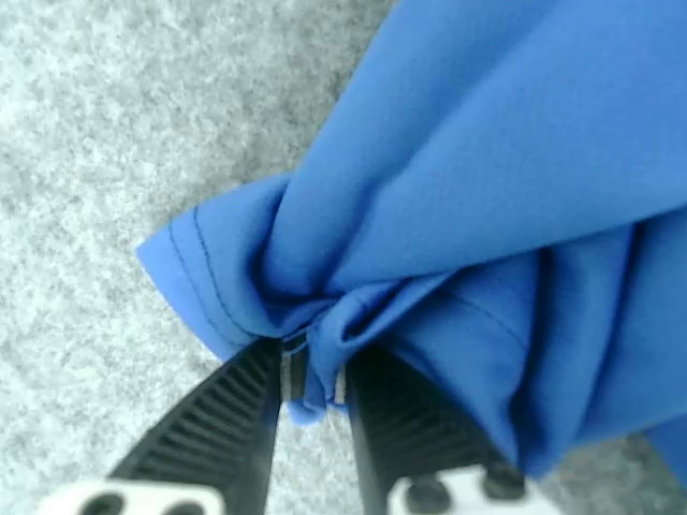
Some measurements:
Operator: Work out how far the spot at pixel (150, 353) is from the camera's viewpoint. Use inches. A rough figure will do. Write numbers in words.
Robot: Six inches
Operator: Work out how far the spot at pixel (231, 291) is from the camera's viewpoint. Use inches. A rough figure will do. Write numbers in words.
Robot: Four inches
Operator: Work out how far the spot at pixel (466, 479) is from the camera's viewpoint. Use inches. A rough figure will do. Write numbers in words.
Robot: Three inches
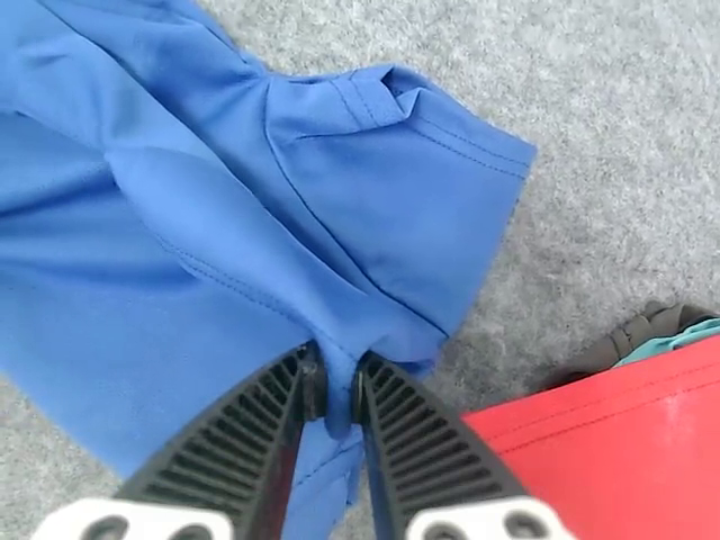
Operator: Work out how far the spot at pixel (495, 124) is from the camera's viewpoint. Use inches. A rough figure will do. Write numbers in words.
Robot: Ten inches
Operator: Work out how far the dark garment @ (629, 336) is from the camera's viewpoint. Use inches. A rough figure will do. Write numbers in words.
Robot: Nine inches
Operator: Work out how far the spot at pixel (325, 224) is from the camera's viewpoint. Use inches. A rough figure will do. Write numbers in words.
Robot: Eight inches
